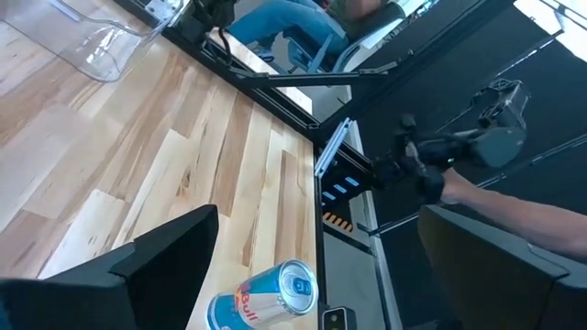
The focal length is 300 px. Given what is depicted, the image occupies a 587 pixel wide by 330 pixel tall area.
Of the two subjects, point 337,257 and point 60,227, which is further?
point 337,257

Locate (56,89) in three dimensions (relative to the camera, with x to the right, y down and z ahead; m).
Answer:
(-0.296, -0.097, 0.363)

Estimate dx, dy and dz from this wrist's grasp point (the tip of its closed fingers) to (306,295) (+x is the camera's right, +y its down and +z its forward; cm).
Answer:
(0.1, 11.0, 18.9)

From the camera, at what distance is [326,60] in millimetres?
2117

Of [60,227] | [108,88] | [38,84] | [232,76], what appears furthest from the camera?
[232,76]

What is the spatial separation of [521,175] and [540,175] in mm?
94

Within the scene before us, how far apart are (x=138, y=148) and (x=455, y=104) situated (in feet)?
8.387

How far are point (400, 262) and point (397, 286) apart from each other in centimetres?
17.2

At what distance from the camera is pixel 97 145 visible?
1.191ft

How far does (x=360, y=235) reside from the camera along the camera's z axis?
91.76 inches

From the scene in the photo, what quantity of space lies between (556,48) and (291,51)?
187.4 cm

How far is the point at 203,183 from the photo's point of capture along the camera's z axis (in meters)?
0.447

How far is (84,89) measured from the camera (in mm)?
390

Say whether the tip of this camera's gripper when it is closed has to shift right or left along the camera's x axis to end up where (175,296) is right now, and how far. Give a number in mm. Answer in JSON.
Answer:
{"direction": "left", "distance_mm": 41}

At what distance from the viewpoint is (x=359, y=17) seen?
1992 mm

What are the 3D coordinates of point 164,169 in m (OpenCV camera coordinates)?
(-0.183, 0.002, 0.414)

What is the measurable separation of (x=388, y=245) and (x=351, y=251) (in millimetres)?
402

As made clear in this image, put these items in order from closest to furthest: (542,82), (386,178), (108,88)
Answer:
1. (108,88)
2. (386,178)
3. (542,82)

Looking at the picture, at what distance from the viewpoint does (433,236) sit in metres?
0.098

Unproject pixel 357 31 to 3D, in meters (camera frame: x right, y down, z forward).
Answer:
(0.419, -0.922, 2.007)

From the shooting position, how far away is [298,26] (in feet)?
6.727

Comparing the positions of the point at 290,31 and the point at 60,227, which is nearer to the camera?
the point at 60,227

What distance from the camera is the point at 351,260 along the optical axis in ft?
6.794

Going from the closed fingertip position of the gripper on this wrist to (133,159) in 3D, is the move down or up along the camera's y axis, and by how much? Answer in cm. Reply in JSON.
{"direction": "up", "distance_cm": 2.9}

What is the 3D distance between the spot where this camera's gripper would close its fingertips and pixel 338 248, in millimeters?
2016

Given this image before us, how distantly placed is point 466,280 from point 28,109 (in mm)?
437
